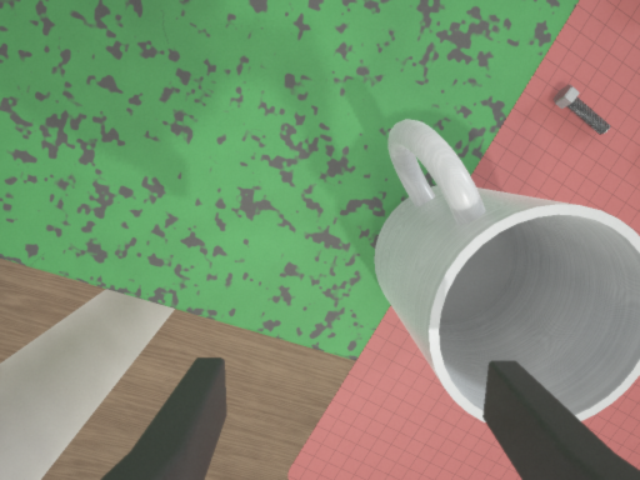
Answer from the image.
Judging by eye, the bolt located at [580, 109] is 19 centimeters from the camera.
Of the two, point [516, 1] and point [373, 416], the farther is point [373, 416].
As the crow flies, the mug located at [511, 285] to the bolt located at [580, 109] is 9 centimeters.
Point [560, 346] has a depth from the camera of 16 centimeters.
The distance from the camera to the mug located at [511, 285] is 20 centimeters.
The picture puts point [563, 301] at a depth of 17 centimeters.
